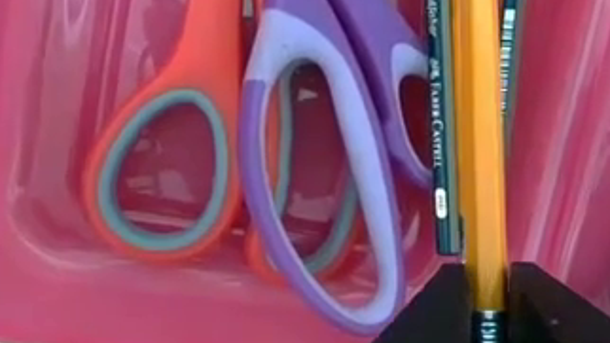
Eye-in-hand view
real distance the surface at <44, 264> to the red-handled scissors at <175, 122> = 5.4 centimeters
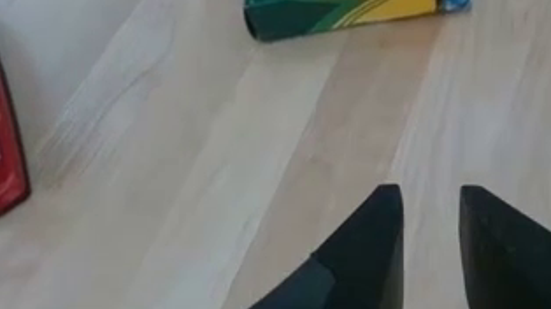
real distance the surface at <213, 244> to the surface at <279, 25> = 11.7 centimeters
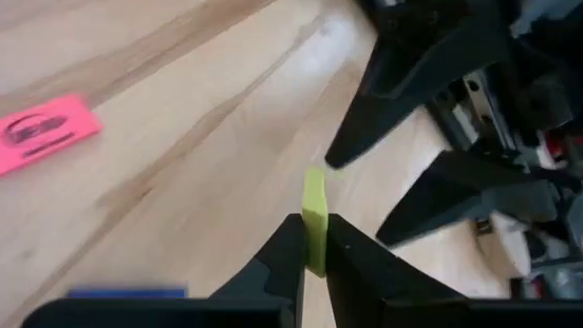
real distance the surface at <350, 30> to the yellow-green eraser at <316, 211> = 40.6 centimeters
